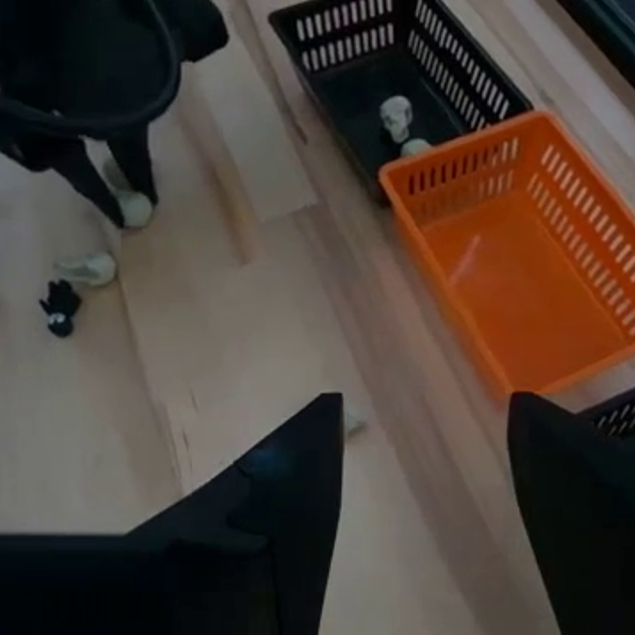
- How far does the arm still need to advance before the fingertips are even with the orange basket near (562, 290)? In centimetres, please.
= 24.0
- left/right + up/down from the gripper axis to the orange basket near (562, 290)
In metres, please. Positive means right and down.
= (0.109, 0.052)
